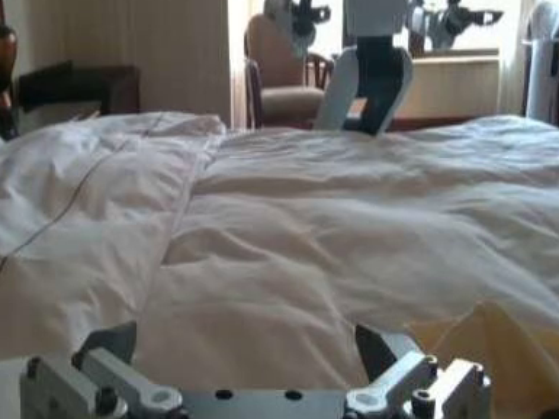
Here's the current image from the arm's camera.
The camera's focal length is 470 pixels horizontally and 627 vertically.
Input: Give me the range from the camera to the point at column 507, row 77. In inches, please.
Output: 172.1 in
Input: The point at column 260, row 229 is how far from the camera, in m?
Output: 0.808 m
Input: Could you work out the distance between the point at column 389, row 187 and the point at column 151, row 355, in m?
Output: 0.654 m
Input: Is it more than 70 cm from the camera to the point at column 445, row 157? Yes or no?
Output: Yes
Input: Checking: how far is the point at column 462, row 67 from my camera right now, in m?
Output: 4.378 m
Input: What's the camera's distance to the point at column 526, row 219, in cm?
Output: 84.6 cm
